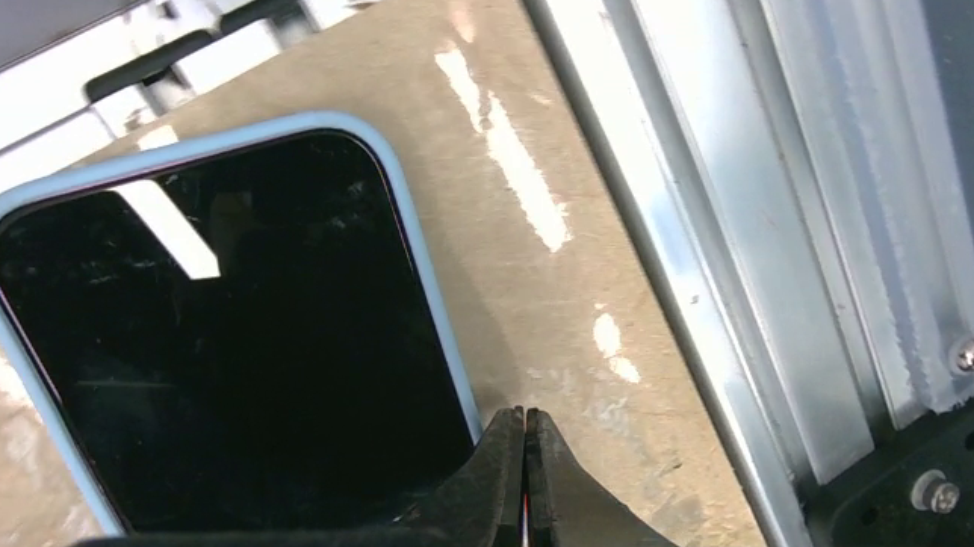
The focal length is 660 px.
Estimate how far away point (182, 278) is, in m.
0.123
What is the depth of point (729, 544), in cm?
19.4
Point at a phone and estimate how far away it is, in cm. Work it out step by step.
Position in the image: (204, 287)
Endpoints: (36, 406), (437, 283)
Apparent size = √((437 − 36)² + (406 − 283)²) = 419 px
True size ≈ 7.9 cm
Depth = focal length × true size ÷ apparent size = 660 × 7.9 ÷ 419 = 12.4 cm
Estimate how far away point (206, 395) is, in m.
0.129
